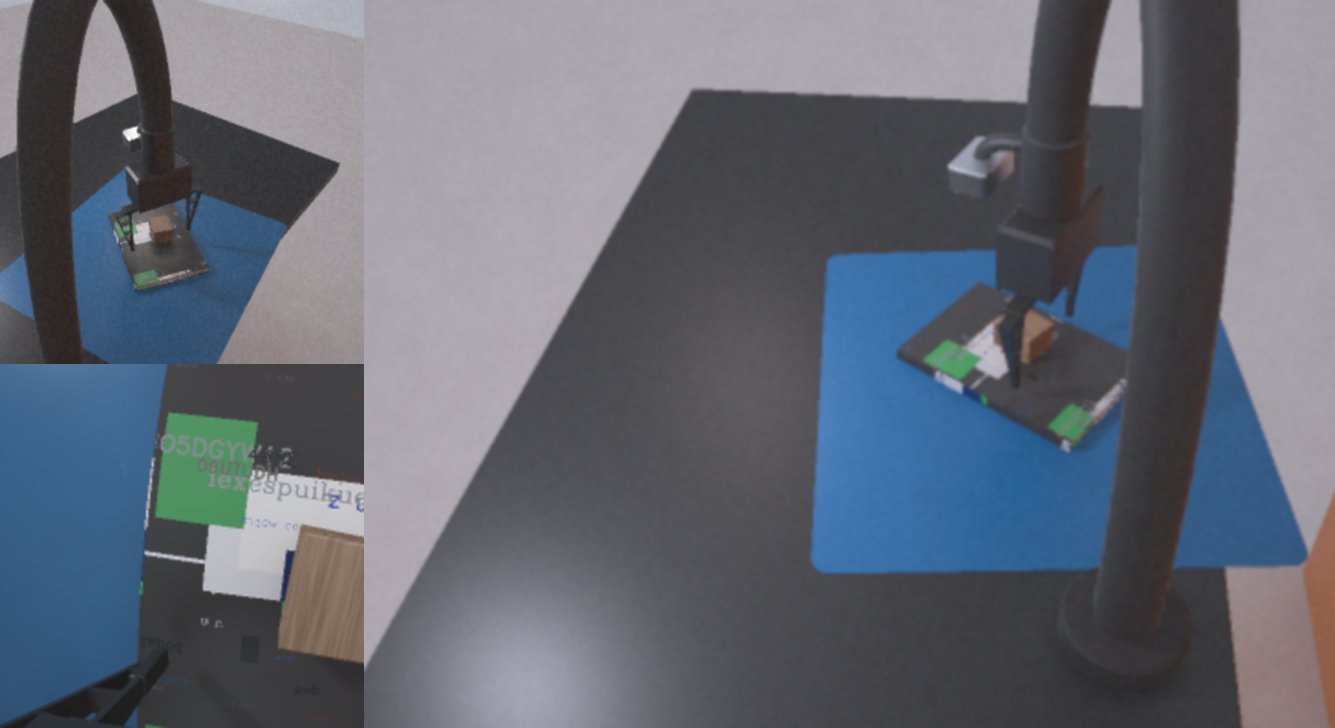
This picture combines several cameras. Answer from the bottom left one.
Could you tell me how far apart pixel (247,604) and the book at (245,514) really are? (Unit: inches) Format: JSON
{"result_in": 1.4}
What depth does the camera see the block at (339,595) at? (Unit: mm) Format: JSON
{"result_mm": 138}
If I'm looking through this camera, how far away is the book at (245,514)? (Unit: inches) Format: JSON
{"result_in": 6.6}
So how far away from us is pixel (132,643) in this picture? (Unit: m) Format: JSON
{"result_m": 0.199}
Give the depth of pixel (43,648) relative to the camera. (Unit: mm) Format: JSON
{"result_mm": 211}
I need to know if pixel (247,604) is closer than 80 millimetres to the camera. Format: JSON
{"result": false}
